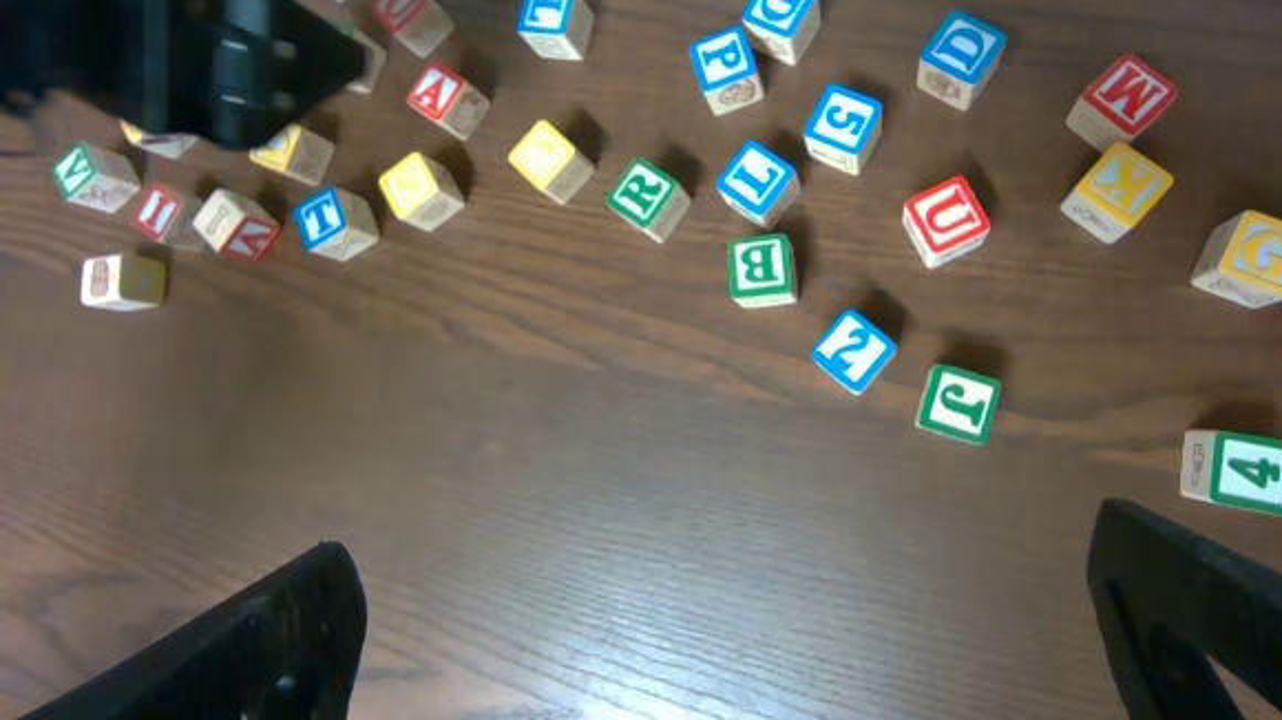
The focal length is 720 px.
the green-framed cube seen at (960, 400) how wide
In millimeters, please. Number only. 32
What's the camera depth reading for the block seen at (1254, 259) (millimeters)? Number only. 302
How much is the distance from the green-framed cube seen at (960, 400) to the block seen at (1254, 259) (millimeters)? Number only. 136
